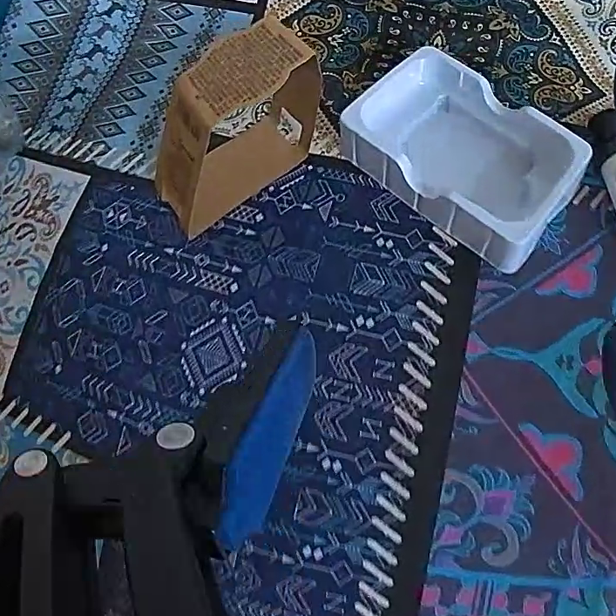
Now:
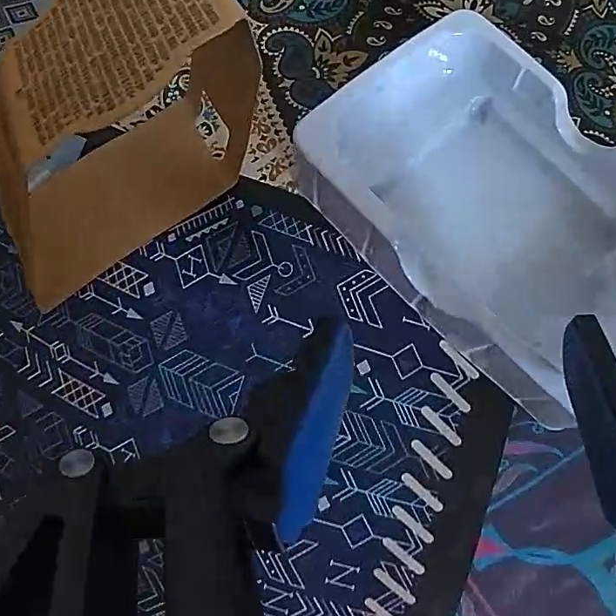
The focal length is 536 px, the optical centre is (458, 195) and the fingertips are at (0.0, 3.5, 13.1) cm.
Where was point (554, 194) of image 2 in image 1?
[493, 143]
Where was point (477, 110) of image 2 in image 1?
[442, 103]
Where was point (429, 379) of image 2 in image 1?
[428, 247]
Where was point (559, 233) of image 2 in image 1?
[498, 163]
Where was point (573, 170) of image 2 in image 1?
[501, 126]
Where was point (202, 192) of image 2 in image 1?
[288, 162]
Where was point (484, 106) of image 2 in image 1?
[445, 100]
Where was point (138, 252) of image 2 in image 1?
[251, 198]
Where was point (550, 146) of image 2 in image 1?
[485, 115]
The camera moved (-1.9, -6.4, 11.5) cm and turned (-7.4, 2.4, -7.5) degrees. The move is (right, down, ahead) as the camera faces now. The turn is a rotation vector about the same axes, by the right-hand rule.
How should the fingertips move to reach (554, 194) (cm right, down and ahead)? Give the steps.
In image 1: (493, 143)
Lens distortion: small
With the camera's turn undone = (493, 143) rotated by (7.4, -2.4, 7.5) degrees = (482, 76)
Shift in y = 76 - 194 = -118 px
Pixels from centre = 76 - 195 = -119 px
Depth = (focal length × move down - pixels from centre × move ahead) / shift = (536 × (-6.4) - (-119) × 11.5) / (-118) = (-3430.4 - (-1368.5)) / (-118) = -2061.9 / (-118) = 17.5 cm
Right of the camera = (x - centre x) × depth / focal length = (554 - 458) × 17.5 / 536 = 3.1 cm
Down from the camera = (y - centre y) × depth / focal length = (194 - 195) × 17.5 / 536 = 0.0 cm
Offset = (right, down, depth) - fingertips = (3.1, 0.0, 17.5) - (0.0, 3.5, 13.1) = (3.1, -3.5, 4.4) cm
Between the fingers? no
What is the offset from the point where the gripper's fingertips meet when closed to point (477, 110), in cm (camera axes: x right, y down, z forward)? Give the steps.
In image 1: (442, 103)
Lens distortion: small
With the camera's turn undone = (442, 103) rotated by (7.4, -2.4, 7.5) degrees = (436, 27)
Shift in y = 27 - 110 = -83 px
Pixels from centre = 27 - 195 = -168 px
Depth = (focal length × move down - pixels from centre × move ahead) / shift = (536 × (-6.4) - (-168) × 11.5) / (-83) = (-3430.4 - (-1932)) / (-83) = -1498.4 / (-83) = 18.1 cm
Right of the camera = (x - centre x) × depth / focal length = (477 - 458) × 18.1 / 536 = 0.6 cm
Down from the camera = (y - centre y) × depth / focal length = (110 - 195) × 18.1 / 536 = -2.9 cm
Offset = (right, down, depth) - fingertips = (0.6, -2.9, 18.1) - (0.0, 3.5, 13.1) = (0.6, -6.4, 5.0) cm
Between the fingers? no
